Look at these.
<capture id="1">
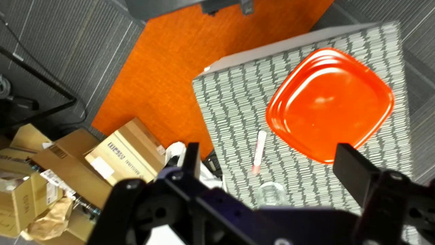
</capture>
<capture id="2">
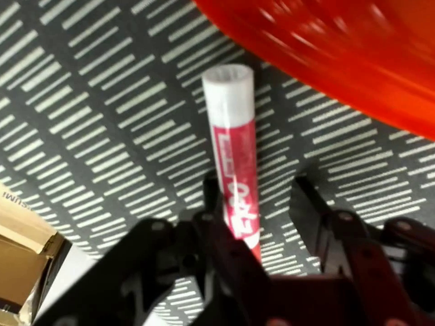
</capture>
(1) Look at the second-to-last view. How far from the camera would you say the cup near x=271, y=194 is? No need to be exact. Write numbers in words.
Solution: sixty-eight centimetres
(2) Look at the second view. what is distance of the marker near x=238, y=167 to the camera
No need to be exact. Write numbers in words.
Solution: fourteen centimetres
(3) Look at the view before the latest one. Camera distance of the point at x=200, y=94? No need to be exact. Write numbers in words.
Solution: sixty-two centimetres
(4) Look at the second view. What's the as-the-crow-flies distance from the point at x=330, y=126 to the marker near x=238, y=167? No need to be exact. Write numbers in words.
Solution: four centimetres
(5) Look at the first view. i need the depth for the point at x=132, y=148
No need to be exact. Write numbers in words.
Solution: one hundred sixteen centimetres
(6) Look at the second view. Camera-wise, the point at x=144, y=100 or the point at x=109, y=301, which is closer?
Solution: the point at x=109, y=301
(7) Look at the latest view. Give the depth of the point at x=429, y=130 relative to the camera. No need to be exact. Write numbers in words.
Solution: thirteen centimetres
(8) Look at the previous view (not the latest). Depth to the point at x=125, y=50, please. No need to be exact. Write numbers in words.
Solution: one hundred twenty centimetres
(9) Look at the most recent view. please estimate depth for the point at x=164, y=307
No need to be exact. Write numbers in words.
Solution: twenty-four centimetres
